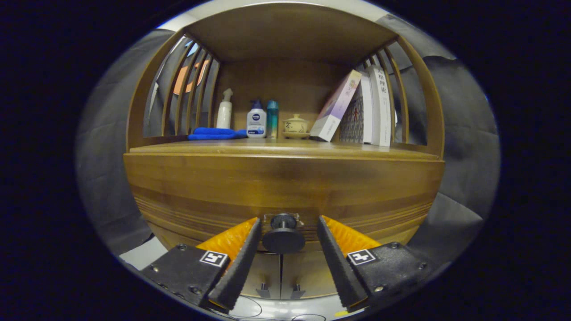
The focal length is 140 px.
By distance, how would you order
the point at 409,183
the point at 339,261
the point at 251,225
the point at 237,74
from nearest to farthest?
the point at 339,261 → the point at 251,225 → the point at 409,183 → the point at 237,74

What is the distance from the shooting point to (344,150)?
13.6 cm

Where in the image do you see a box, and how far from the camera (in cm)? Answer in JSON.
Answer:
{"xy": [335, 107], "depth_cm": 29.1}

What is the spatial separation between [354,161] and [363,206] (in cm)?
6.4

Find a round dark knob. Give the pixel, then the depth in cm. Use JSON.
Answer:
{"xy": [283, 234], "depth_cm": 9.6}

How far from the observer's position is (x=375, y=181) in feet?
0.448

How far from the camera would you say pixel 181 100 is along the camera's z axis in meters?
0.243

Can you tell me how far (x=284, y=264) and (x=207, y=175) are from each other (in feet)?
0.522

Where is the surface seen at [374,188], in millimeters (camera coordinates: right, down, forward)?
(96, 33, 139)

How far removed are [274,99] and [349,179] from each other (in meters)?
0.422

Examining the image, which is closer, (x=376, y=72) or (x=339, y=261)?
(x=339, y=261)

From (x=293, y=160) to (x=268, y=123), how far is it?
0.350 metres

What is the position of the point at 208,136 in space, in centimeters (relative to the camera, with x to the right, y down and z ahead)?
(-20.2, -7.5, 31.0)

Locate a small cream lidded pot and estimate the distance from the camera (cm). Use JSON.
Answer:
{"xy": [296, 126], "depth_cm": 38.7}

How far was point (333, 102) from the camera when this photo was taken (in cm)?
31.8

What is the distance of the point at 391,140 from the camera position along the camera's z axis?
0.947ft

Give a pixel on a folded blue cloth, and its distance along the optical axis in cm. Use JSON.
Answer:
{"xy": [214, 133], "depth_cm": 31.7}

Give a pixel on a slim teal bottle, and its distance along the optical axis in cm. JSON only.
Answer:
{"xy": [272, 118], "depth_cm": 43.6}

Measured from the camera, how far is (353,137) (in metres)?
0.378

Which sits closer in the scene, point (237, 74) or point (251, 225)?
point (251, 225)

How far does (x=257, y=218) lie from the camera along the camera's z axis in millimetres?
136

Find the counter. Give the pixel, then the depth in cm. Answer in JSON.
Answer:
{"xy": [285, 149], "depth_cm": 13.2}

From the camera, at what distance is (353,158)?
130 millimetres
